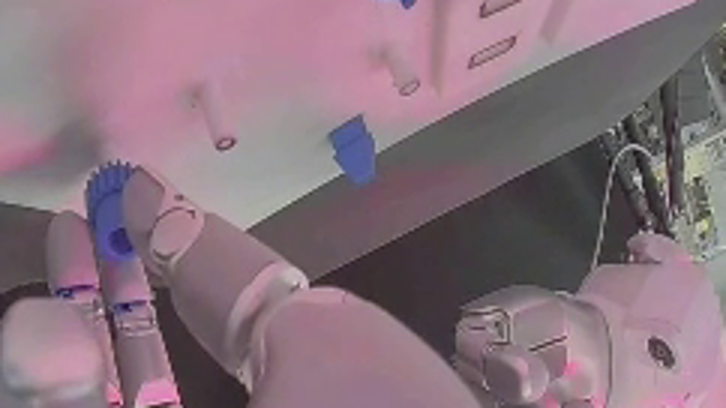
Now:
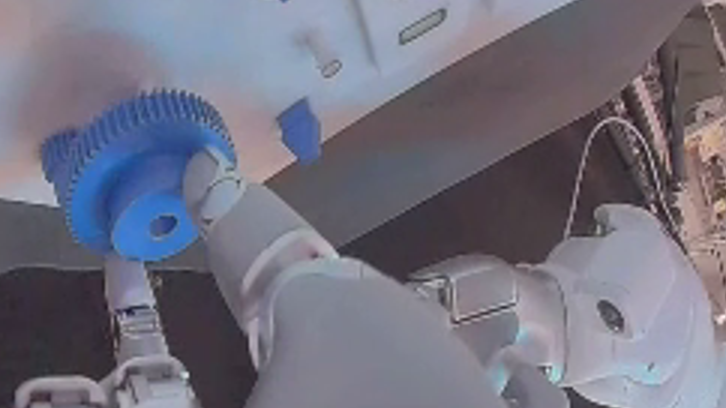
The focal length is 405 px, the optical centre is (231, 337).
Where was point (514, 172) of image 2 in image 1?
[518, 194]
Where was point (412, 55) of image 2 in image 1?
[474, 79]
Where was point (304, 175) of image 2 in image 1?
[335, 193]
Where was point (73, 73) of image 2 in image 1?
[135, 59]
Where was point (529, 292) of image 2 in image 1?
[575, 324]
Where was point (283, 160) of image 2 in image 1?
[323, 178]
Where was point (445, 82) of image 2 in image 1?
[486, 107]
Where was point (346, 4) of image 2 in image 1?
[428, 20]
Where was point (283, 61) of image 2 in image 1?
[353, 74]
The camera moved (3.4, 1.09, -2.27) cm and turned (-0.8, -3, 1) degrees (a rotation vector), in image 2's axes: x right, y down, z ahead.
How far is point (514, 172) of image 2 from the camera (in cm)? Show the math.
Same point in image 1: (518, 194)
Lens distortion: too large to triangulate
Depth by eye ≈ 54.5 cm
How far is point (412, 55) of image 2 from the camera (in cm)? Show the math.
Same point in image 1: (474, 79)
Lens distortion: too large to triangulate
Depth by eye ≈ 18.9 cm
